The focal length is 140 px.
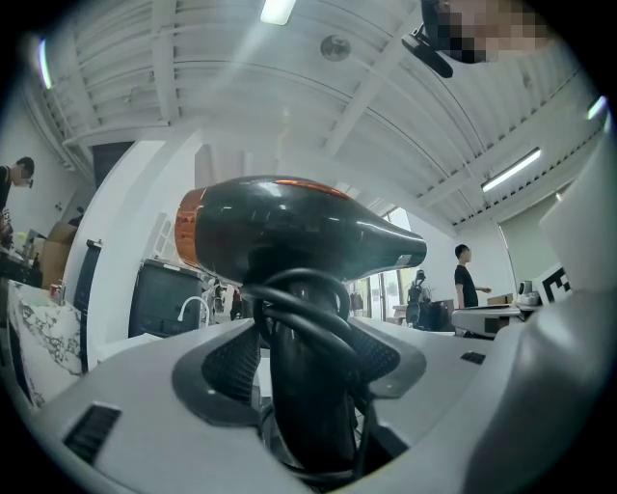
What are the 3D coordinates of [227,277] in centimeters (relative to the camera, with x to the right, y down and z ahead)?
(-6.0, 2.3, 10.0)

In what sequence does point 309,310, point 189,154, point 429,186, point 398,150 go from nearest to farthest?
point 309,310 → point 189,154 → point 398,150 → point 429,186

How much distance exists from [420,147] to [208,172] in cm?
686.5

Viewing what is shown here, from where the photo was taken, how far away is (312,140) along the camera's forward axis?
147.1 cm

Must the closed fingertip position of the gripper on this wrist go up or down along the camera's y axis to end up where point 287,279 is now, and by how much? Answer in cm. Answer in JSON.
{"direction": "up", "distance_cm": 3.2}

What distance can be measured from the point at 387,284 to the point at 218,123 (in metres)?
6.201

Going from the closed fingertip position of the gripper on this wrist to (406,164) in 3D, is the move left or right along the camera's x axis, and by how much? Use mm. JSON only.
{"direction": "right", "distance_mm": 1351}

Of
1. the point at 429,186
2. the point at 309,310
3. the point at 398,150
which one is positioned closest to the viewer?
the point at 309,310

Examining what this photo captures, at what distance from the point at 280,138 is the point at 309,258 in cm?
175.0

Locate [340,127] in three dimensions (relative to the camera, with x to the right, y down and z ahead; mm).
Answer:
(344, -1222, 1218)

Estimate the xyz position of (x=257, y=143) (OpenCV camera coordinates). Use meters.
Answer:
(-0.511, -1.079, 1.274)

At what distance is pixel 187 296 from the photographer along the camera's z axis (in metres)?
0.925

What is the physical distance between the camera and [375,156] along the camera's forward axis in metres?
1.567

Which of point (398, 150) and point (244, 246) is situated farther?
point (398, 150)

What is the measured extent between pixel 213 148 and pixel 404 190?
6077 mm

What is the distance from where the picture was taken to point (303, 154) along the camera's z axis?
4.671ft

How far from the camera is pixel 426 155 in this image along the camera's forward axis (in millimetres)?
1393

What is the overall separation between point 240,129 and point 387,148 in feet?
5.544

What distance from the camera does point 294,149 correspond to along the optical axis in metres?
1.383

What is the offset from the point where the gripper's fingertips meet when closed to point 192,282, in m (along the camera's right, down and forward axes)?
(-0.939, 0.232, 0.871)

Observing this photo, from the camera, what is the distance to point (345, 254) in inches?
4.03

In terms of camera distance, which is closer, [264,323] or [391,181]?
[264,323]

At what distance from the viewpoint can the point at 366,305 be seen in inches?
221.17

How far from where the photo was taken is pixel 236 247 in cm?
9.1

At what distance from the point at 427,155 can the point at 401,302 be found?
14.837 feet

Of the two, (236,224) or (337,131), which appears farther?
(337,131)

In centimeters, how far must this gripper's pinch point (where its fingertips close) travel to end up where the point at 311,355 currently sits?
3.4
